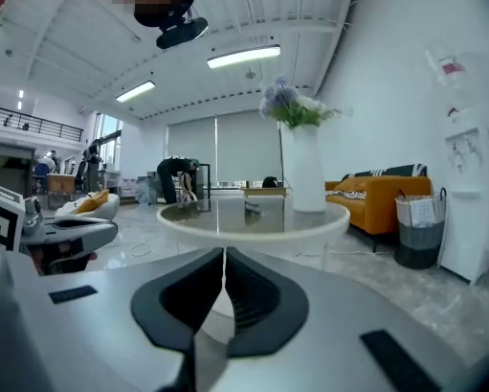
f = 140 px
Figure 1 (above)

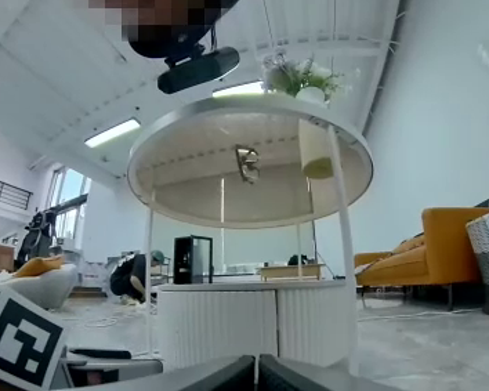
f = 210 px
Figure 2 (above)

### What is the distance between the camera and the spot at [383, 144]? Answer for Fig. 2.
I'd estimate 2.68 m.

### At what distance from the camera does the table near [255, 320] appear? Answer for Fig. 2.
Depth: 0.26 m.

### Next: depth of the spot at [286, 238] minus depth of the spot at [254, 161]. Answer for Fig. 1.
-3.28 m.

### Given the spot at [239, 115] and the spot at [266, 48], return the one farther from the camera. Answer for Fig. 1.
The spot at [239, 115], I'd say.

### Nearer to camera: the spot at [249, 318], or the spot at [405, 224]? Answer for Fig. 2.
Going with the spot at [249, 318].

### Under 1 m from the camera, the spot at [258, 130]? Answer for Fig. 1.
No

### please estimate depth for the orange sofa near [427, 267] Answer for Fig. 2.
It's roughly 0.80 m from the lens.

